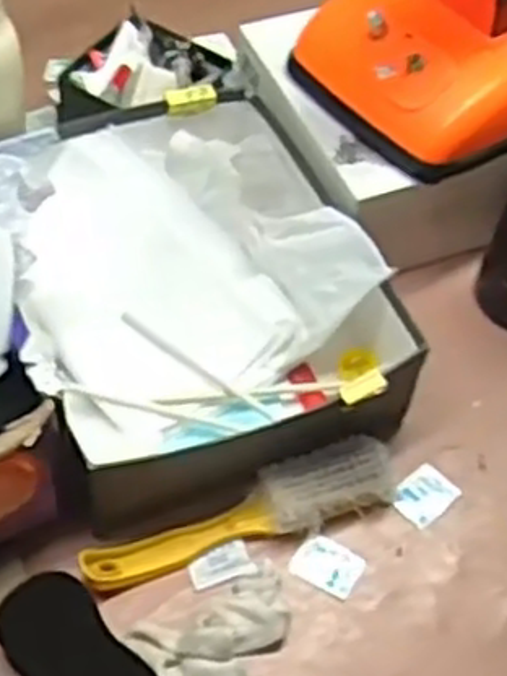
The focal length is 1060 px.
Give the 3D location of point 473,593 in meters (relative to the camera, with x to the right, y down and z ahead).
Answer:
(0.153, 0.178, 0.738)

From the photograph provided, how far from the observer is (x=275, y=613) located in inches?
27.85

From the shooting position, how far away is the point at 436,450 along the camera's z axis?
0.811 meters

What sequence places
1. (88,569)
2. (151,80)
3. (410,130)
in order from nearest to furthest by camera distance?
(88,569) → (410,130) → (151,80)

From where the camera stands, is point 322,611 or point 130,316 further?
point 130,316

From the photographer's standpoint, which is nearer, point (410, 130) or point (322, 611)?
point (322, 611)

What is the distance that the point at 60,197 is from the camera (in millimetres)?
839

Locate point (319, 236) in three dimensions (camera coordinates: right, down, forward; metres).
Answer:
(0.049, -0.076, 0.797)

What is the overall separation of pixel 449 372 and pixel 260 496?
0.197 meters

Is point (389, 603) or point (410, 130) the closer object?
point (389, 603)

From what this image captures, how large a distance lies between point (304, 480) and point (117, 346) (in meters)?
0.181

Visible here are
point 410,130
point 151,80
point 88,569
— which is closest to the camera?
point 88,569

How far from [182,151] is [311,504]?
0.306 metres

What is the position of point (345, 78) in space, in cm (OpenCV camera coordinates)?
(7.1, -20.2, 83.1)

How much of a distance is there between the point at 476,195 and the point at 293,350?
8.47 inches

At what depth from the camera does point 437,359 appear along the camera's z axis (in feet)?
2.786

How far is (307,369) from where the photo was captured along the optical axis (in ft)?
2.705

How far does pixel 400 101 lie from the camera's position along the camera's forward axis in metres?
0.807

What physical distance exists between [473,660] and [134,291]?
368mm

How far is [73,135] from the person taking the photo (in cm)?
85.2

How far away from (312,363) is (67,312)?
0.197m

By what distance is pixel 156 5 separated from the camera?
110.1 centimetres

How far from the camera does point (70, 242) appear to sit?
838 mm
